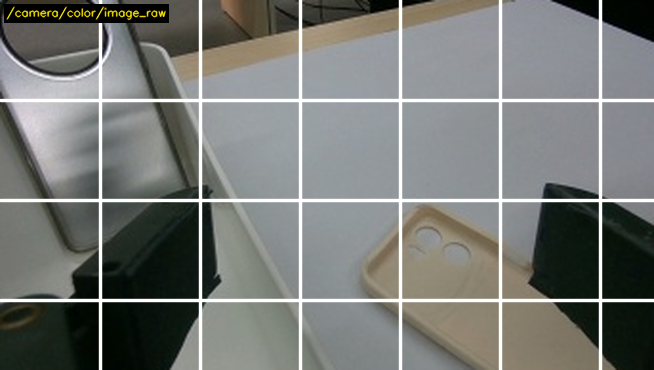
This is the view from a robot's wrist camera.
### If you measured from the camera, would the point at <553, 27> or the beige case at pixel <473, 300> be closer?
beige case at pixel <473, 300>

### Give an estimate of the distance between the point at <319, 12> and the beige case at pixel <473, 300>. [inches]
83.6

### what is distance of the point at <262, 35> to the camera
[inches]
72.3

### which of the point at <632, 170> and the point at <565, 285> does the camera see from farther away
point at <632, 170>

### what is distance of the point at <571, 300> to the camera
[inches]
3.3

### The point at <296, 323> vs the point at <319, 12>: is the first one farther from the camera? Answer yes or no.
no

